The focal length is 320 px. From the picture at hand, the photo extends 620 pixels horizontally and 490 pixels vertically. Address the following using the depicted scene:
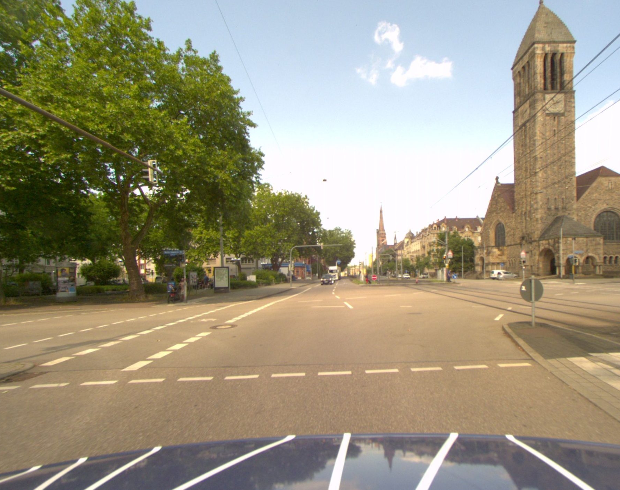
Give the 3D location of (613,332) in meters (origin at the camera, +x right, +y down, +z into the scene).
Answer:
(7.52, 2.14, 6.80)

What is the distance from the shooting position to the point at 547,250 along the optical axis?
49935 mm

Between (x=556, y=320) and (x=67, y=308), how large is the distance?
2480cm

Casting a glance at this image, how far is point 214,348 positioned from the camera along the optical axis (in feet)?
24.5

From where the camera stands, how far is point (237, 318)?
12.4m

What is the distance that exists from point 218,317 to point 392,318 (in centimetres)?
682

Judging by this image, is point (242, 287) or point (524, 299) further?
point (242, 287)

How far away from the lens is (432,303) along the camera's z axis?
14.6m

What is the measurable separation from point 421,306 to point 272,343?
8.43m

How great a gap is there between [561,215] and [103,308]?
63.2 m

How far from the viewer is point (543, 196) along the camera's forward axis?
51326 mm

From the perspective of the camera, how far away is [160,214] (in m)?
33.5

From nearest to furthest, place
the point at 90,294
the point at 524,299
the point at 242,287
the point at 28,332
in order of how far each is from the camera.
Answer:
the point at 524,299 < the point at 28,332 < the point at 90,294 < the point at 242,287

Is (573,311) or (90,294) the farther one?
(90,294)

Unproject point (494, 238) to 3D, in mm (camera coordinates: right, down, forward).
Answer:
(41973, -1479, 67631)

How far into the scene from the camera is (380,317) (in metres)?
10.9

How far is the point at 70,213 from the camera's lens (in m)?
30.3

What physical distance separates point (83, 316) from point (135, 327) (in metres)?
6.60

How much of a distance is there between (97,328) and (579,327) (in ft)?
49.2

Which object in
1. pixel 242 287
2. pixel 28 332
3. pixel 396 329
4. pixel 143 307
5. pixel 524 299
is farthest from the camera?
pixel 242 287

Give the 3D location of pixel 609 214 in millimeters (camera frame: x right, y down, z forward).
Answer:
(54433, -5757, 51975)

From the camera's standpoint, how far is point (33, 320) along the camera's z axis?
15.4m

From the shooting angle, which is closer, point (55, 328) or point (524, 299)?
point (524, 299)
